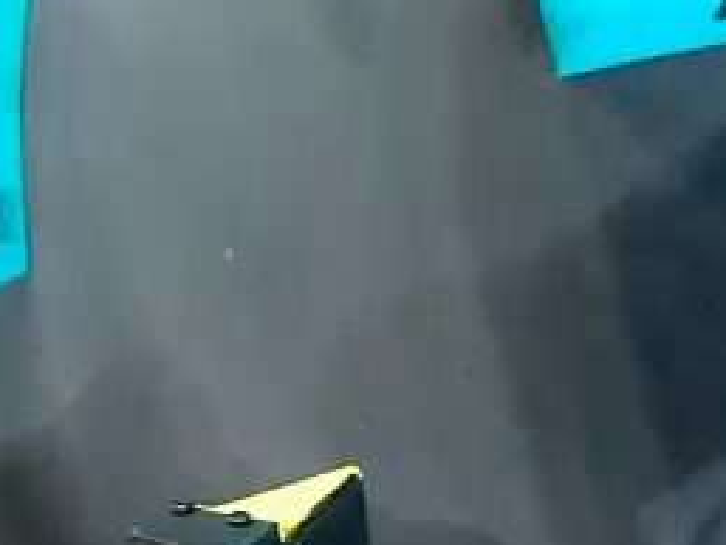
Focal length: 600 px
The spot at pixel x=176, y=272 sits 37.4 cm from the camera.
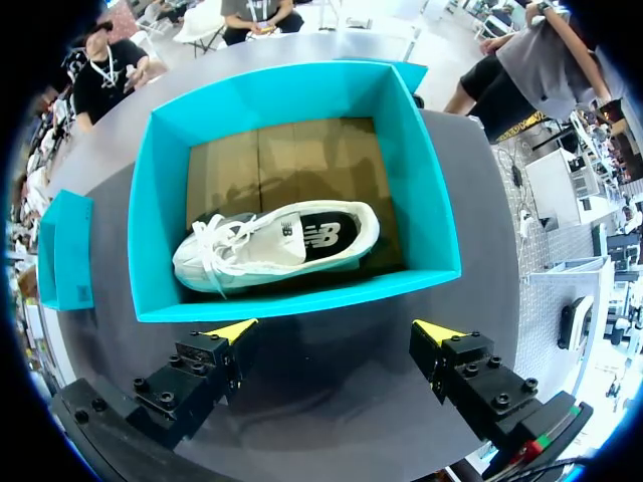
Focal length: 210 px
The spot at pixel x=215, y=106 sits 23.0 cm from the camera.
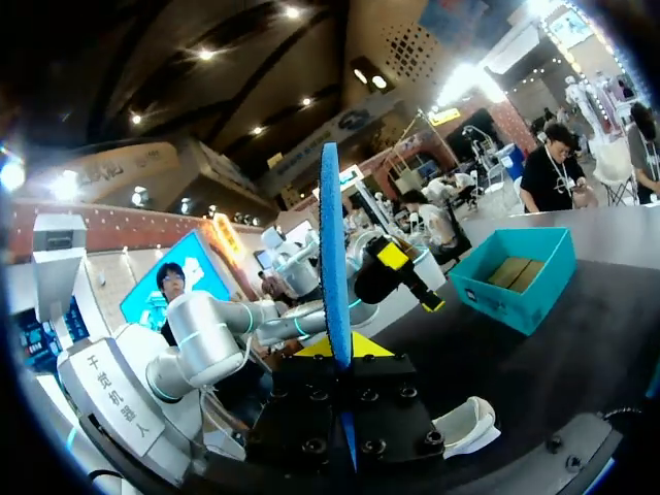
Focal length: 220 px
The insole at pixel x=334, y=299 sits 8.4 cm from the camera.
